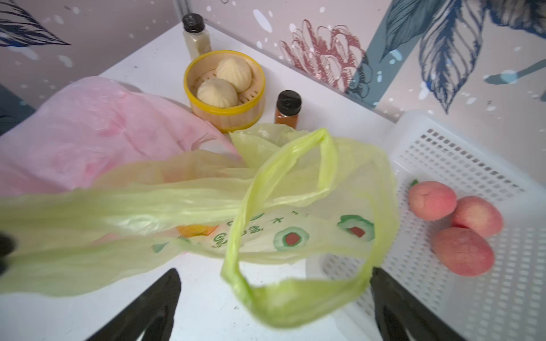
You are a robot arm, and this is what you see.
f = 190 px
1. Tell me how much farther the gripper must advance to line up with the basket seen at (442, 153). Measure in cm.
Looks like 26.5 cm.
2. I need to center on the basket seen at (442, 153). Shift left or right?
From what I can see, right.
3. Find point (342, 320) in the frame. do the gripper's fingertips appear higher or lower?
The gripper's fingertips are higher in the frame.
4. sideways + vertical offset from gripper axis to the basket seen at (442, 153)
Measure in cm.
It's 30.6 cm right and 4.5 cm down in the gripper's frame.
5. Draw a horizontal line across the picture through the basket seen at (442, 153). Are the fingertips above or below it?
In the picture, the fingertips are below the basket seen at (442, 153).
